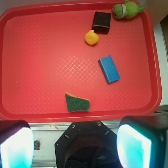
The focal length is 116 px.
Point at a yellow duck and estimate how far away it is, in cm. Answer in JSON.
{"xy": [91, 37], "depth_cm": 27.6}
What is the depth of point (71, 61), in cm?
29.3
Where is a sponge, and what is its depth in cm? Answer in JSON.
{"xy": [77, 103], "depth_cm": 26.3}
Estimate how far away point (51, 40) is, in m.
0.302
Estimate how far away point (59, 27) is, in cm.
30.4
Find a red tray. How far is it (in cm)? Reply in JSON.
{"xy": [35, 63], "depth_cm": 29.8}
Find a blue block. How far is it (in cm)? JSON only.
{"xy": [108, 69], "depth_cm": 27.0}
